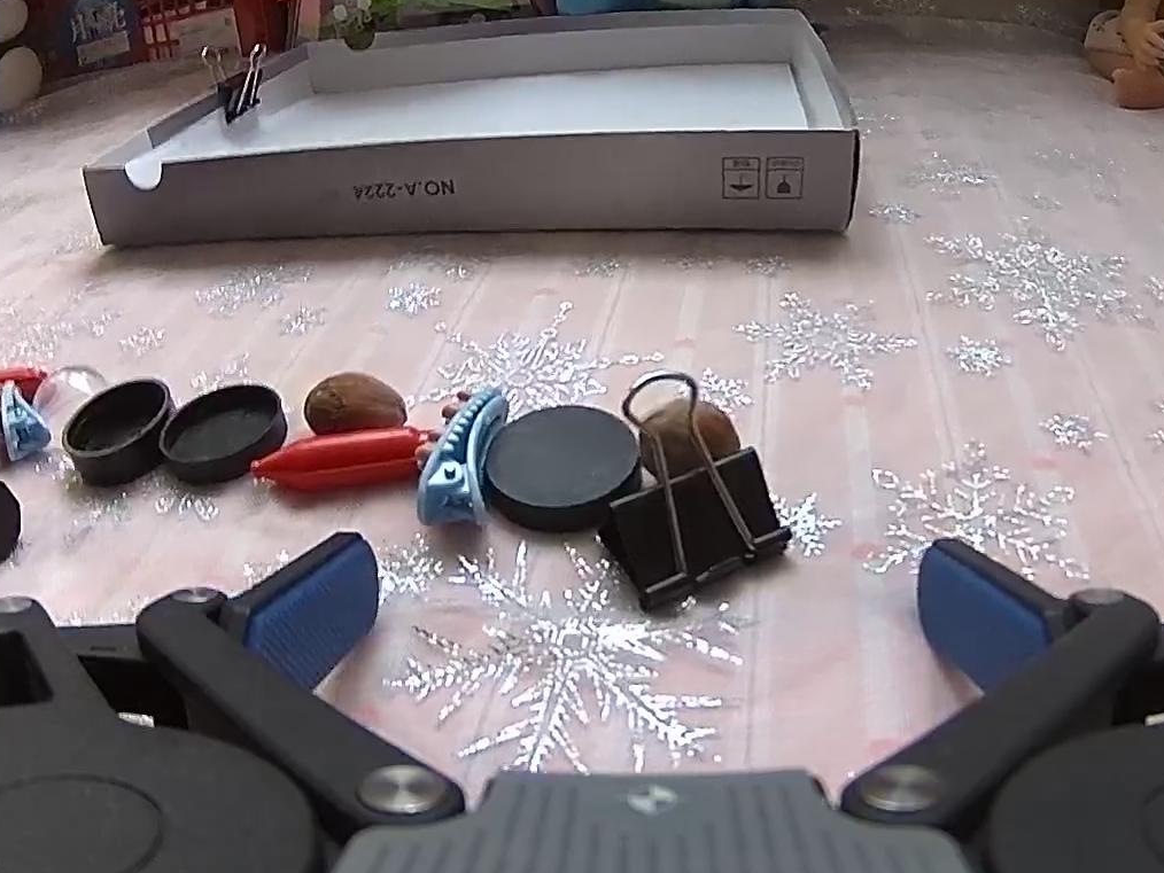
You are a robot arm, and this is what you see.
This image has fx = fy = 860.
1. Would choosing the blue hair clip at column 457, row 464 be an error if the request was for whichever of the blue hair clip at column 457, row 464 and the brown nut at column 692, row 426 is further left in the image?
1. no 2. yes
1. no
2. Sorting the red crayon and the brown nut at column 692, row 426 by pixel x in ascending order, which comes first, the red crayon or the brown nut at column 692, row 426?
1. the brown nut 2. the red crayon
2. the red crayon
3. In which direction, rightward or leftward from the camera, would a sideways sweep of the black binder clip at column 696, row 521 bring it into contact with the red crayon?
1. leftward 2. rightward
1. leftward
